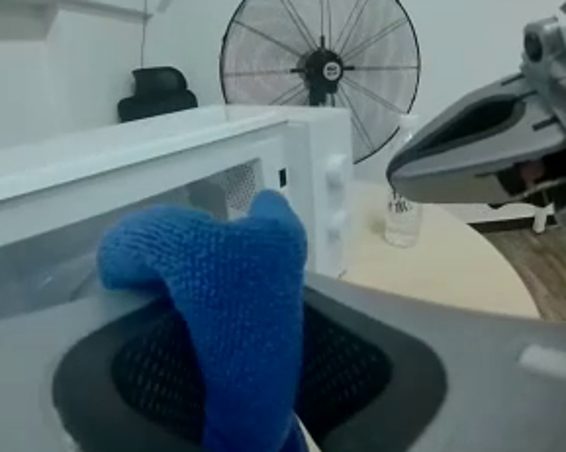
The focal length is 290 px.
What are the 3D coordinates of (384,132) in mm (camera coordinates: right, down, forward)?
(418, -358, 1132)

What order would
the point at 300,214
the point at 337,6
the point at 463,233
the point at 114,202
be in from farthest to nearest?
the point at 337,6 > the point at 463,233 > the point at 300,214 > the point at 114,202

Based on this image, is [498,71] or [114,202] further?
[498,71]

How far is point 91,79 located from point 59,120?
255 millimetres

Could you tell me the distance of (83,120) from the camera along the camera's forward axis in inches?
42.89

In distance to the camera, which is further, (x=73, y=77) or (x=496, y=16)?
(x=496, y=16)

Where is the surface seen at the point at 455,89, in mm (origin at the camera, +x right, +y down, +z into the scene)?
(980, -688, 1417)

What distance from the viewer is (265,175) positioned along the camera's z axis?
33.4cm

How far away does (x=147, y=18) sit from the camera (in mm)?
1330

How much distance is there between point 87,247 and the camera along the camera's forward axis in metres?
0.455

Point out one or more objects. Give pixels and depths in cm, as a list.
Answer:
- blue cloth [226, 347]: 7.0 cm

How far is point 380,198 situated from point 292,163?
0.418 meters

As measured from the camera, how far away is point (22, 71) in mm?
768

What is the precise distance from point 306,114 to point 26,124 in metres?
1.168

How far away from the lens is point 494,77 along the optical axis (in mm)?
1350

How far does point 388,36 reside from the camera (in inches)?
37.06

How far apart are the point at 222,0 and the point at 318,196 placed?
5.117ft

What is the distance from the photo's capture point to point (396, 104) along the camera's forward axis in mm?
1072
